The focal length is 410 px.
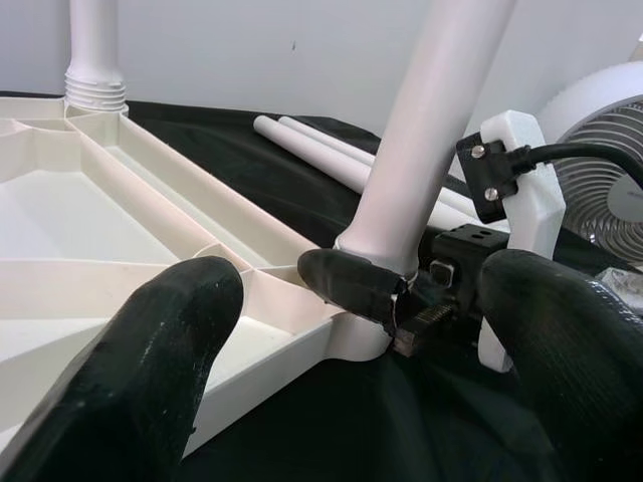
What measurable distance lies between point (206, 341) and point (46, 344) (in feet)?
0.393

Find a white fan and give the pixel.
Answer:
(603, 141)

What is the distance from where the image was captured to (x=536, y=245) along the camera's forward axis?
177 millimetres

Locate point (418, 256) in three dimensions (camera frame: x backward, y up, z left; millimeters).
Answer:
(-229, -8, -52)

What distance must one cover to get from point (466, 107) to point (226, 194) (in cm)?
17.0

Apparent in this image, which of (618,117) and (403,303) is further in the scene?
(618,117)

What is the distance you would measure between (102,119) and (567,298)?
1.259 feet

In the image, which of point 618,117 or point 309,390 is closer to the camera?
point 309,390

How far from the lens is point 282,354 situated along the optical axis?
0.182 m

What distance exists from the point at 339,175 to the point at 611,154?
32.8 cm

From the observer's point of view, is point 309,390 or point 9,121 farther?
point 9,121

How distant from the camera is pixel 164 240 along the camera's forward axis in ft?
0.861

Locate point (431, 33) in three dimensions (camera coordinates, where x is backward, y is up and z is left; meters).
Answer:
(-0.188, 0.097, -0.049)

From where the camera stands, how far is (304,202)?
42.3 centimetres

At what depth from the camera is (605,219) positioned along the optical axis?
56.4 cm

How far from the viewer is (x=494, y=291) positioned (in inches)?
3.64

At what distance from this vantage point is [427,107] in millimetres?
193

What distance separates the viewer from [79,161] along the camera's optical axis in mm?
322
